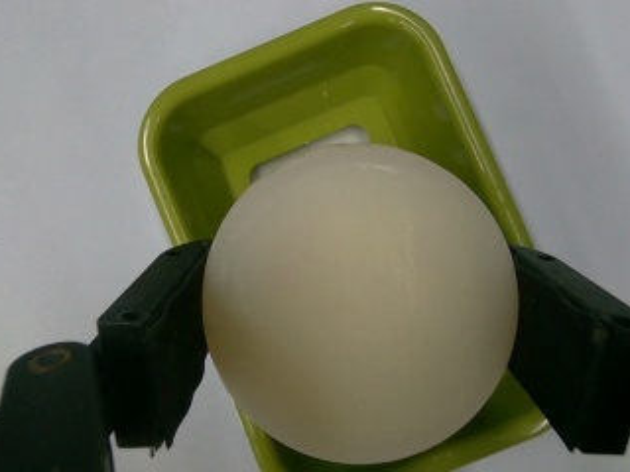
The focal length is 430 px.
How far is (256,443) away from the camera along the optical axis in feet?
0.382

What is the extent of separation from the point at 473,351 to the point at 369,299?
22 millimetres

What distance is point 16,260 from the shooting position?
0.517 ft

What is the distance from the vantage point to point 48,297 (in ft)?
0.513

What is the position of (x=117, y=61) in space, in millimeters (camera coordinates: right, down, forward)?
(-75, -66, 160)

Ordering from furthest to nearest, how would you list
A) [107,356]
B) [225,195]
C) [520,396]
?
[225,195] > [520,396] > [107,356]

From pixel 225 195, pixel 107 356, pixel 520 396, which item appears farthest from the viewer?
pixel 225 195

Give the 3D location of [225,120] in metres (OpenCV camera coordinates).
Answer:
(-0.029, -0.037, 0.137)

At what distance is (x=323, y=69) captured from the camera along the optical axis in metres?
0.133

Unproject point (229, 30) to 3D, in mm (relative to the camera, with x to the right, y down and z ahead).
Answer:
(-32, -76, 158)

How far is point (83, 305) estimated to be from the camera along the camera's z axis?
6.12 inches

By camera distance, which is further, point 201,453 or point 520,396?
point 201,453

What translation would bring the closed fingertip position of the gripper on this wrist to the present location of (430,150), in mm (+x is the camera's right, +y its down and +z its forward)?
(28, -33, 21)

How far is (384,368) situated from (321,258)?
0.022 meters

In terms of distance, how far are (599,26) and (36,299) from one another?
22.7 cm

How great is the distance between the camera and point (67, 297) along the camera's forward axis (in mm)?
156

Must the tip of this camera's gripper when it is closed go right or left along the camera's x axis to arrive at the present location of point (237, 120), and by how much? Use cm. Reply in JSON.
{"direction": "left", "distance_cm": 3.3}

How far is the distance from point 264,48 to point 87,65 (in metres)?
0.082

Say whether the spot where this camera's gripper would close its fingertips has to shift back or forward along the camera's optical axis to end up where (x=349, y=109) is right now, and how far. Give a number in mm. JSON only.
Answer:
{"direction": "forward", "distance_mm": 31}

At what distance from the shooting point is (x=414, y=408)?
0.076 m

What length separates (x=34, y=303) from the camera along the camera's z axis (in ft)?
0.513

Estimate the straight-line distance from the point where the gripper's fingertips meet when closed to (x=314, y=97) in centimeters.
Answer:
5.9

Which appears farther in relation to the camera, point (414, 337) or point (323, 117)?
point (323, 117)

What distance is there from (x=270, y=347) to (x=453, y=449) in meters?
0.069

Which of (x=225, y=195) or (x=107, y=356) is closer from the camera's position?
(x=107, y=356)

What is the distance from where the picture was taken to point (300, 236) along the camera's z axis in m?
0.075

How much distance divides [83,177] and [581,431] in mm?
166
